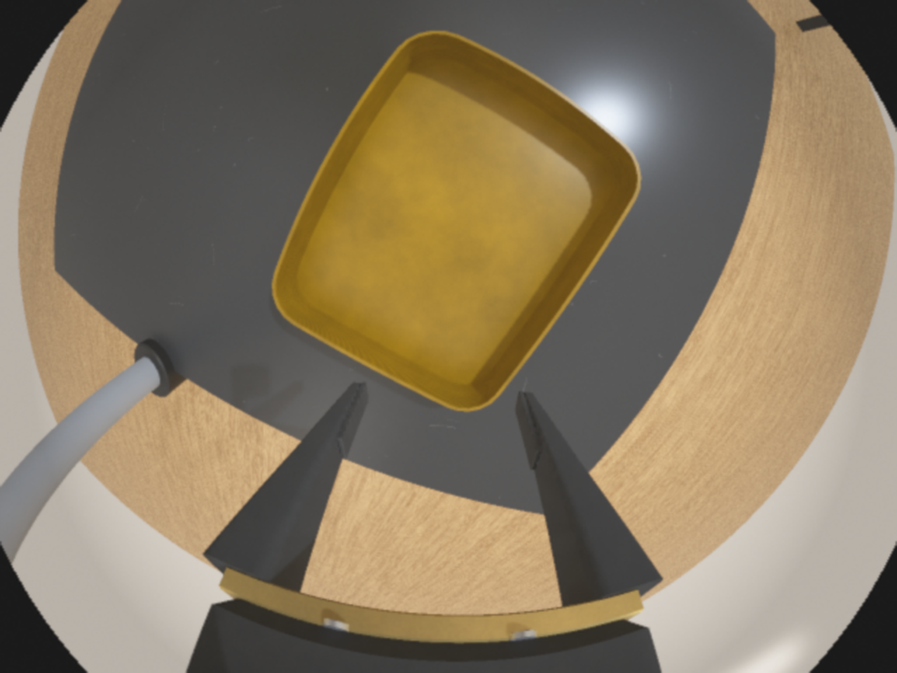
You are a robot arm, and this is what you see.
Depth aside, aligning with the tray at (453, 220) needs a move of 0.4 cm to the right and 6.2 cm up.
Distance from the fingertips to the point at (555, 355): 20.9 cm.
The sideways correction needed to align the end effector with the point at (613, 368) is 18.3 cm to the right.
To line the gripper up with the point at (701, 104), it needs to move 28.1 cm to the right.
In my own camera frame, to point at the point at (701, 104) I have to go up.
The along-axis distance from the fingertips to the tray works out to 16.5 cm.
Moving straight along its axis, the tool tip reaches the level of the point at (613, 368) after 16.5 cm.
